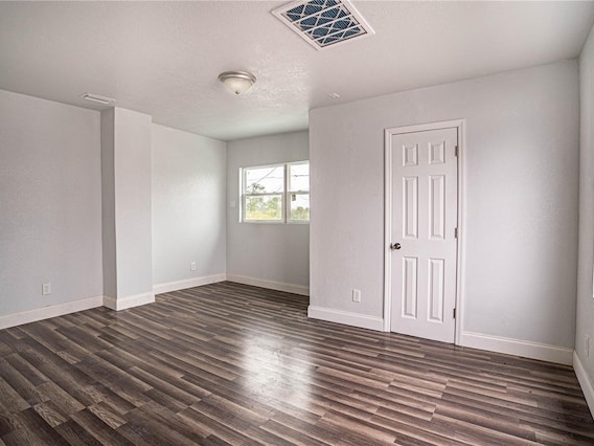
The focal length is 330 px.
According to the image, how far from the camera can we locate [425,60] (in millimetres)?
2766

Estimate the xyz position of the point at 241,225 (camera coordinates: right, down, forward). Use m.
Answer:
(-1.04, 0.05, 6.16)

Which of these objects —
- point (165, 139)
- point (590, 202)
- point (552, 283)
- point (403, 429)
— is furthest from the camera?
point (165, 139)

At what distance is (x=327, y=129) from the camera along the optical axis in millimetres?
4000

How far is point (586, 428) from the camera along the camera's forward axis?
1.96 meters

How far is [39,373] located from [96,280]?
199 centimetres

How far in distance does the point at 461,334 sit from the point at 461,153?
1772mm

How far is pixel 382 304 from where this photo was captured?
3650 mm

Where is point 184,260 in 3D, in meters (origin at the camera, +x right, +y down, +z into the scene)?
(-1.93, 0.64, 5.65)

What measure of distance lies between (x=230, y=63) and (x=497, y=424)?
3.32 metres

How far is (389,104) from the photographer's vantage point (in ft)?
11.7

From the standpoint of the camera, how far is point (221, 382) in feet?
8.33

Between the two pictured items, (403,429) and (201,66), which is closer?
(403,429)

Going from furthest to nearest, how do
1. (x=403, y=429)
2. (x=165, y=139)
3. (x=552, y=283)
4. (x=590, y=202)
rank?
(x=165, y=139)
(x=552, y=283)
(x=590, y=202)
(x=403, y=429)

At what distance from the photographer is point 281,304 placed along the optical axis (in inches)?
187

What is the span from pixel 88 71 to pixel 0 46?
625 mm

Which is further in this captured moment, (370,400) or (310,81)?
(310,81)

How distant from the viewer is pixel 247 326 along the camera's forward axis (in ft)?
12.5

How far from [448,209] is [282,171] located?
10.0 ft

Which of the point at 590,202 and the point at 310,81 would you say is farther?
the point at 310,81

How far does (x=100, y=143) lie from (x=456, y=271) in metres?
4.72

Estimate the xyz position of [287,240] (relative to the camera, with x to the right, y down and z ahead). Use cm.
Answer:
(-16, 29, 556)

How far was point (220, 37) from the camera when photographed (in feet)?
8.03
